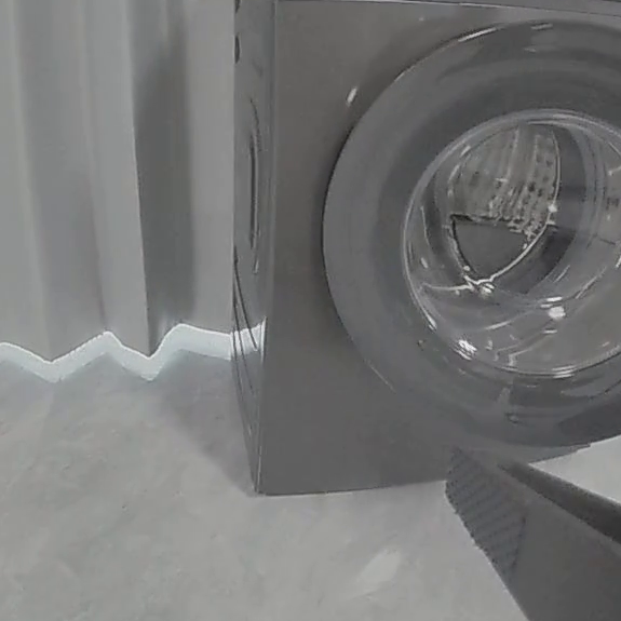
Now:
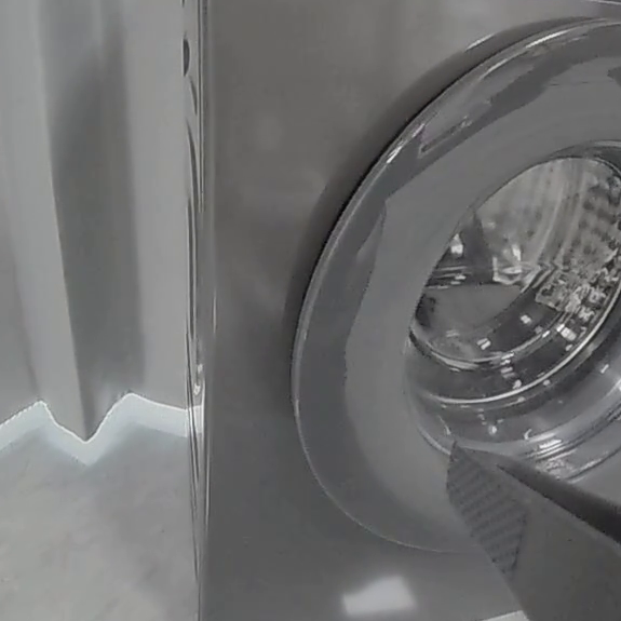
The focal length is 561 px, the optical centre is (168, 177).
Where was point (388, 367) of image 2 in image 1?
[384, 232]
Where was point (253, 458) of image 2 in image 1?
[299, 304]
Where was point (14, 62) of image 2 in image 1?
[107, 51]
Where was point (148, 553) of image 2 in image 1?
[207, 433]
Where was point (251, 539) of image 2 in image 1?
[297, 375]
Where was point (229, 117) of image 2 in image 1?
[287, 76]
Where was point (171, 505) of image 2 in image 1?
[221, 402]
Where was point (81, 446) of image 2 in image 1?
[145, 363]
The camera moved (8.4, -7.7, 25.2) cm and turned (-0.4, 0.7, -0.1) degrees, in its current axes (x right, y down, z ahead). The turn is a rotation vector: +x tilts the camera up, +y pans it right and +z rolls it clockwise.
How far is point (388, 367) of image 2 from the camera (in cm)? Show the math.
Same point in image 1: (384, 232)
Lens distortion: too large to triangulate
Depth ≈ 37.4 cm
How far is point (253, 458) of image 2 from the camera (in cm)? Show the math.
Same point in image 1: (299, 304)
Lens distortion: too large to triangulate
Depth ≈ 42.7 cm
